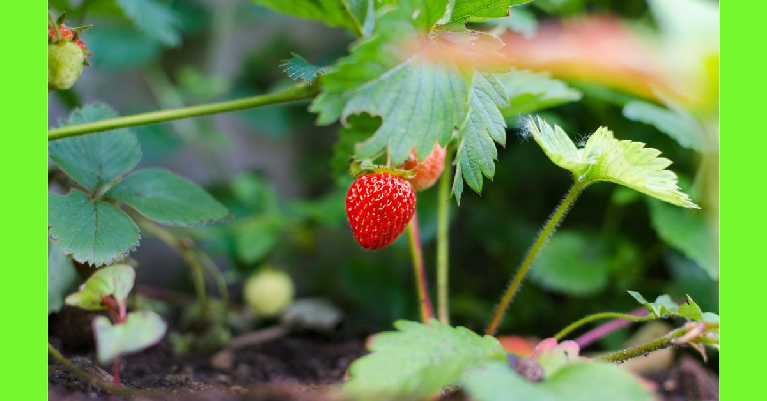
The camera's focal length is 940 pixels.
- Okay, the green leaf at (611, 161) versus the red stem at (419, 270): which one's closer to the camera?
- That would be the green leaf.
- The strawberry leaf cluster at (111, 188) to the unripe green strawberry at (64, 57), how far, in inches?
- Just about 2.1 inches.
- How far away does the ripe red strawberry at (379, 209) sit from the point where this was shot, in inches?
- Depth: 11.8 inches.
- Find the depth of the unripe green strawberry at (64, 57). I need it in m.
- The unripe green strawberry at (64, 57) sits about 0.294 meters away.
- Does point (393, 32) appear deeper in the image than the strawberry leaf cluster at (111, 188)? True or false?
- false
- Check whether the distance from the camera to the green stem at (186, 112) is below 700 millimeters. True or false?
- true
